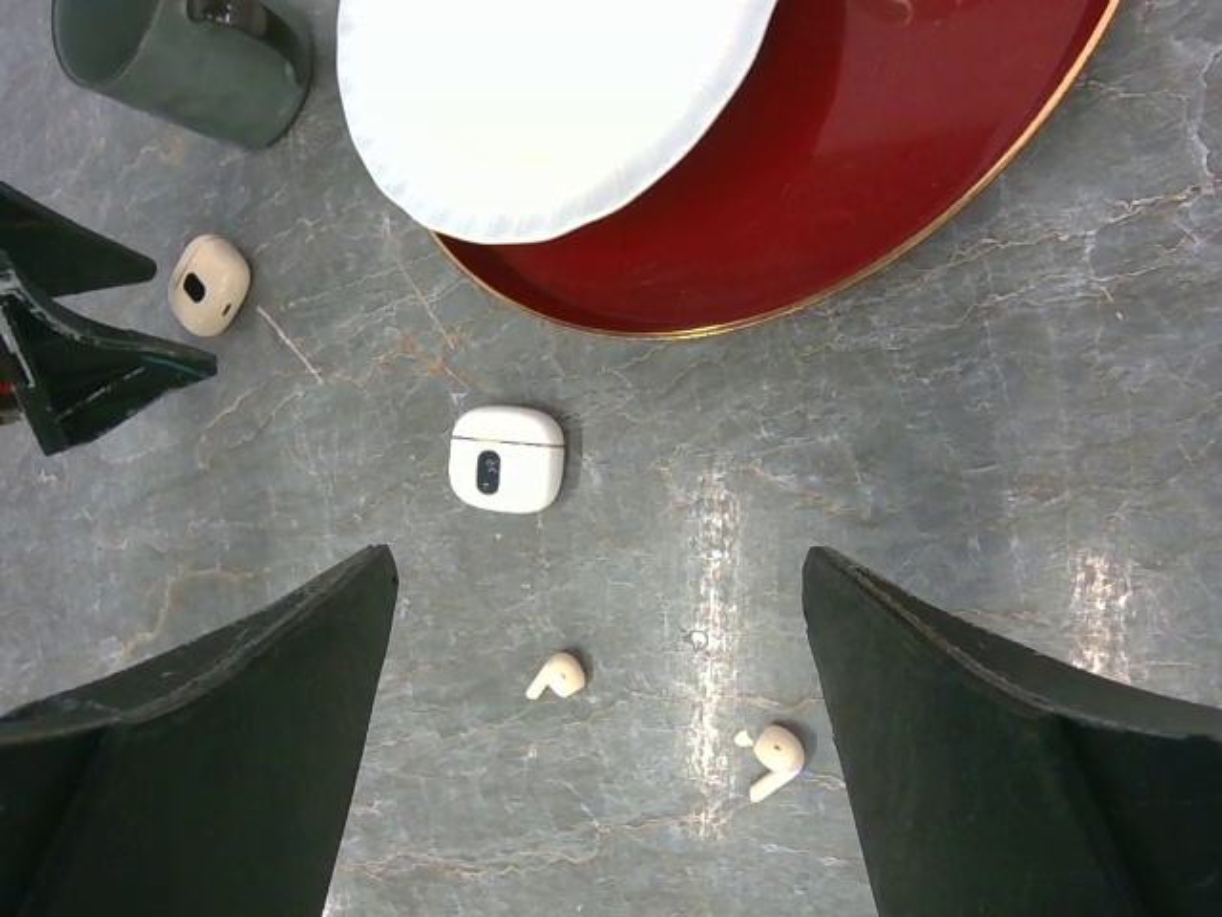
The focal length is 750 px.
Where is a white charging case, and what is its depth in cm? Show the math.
Pixel: (506, 449)
Edges: (449, 460), (564, 460)
Size in the image = 564 - 449 = 115 px
True size ~ 5.2 cm
Distance = focal length * true size / size in the image = 750 * 5.2 / 115 = 33.9 cm
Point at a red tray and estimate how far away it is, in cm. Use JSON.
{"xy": [875, 113], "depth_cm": 26.5}
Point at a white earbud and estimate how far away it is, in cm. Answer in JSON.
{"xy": [562, 673], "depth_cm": 31.1}
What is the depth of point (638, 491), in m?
0.309
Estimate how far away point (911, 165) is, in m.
0.259
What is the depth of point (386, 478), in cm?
37.2
